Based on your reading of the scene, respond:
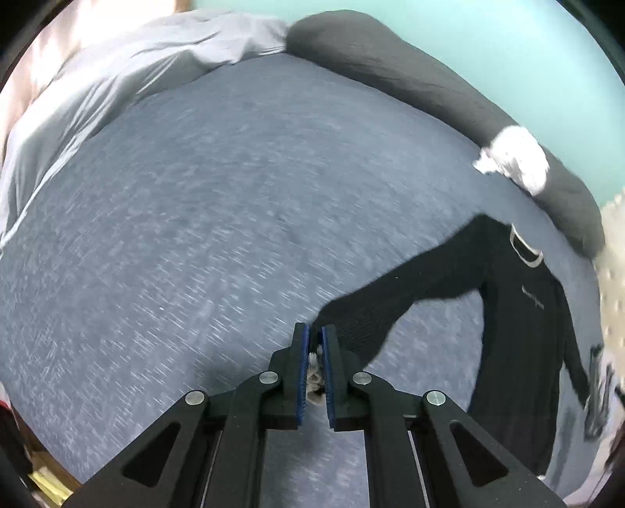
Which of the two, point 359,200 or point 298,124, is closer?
point 359,200

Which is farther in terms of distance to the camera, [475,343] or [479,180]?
[479,180]

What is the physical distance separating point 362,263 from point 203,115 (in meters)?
0.388

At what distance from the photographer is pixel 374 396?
2.72 inches

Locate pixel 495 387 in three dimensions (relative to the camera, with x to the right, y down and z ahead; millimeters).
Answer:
(275, 183, 248)

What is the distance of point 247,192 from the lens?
0.297 m

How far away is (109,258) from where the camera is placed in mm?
203

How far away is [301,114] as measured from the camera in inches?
16.87

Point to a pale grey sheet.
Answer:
(98,86)

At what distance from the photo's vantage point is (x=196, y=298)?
219mm

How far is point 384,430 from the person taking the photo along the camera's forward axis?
0.178 feet

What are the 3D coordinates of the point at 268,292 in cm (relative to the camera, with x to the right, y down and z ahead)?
(-4.4, 2.7, 24.4)

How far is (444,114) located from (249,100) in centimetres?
63.7

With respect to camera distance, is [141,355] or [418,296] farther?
[418,296]

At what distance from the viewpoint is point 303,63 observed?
600 millimetres

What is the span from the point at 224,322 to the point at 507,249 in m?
0.551

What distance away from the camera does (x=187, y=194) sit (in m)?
0.270

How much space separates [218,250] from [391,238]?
230 millimetres
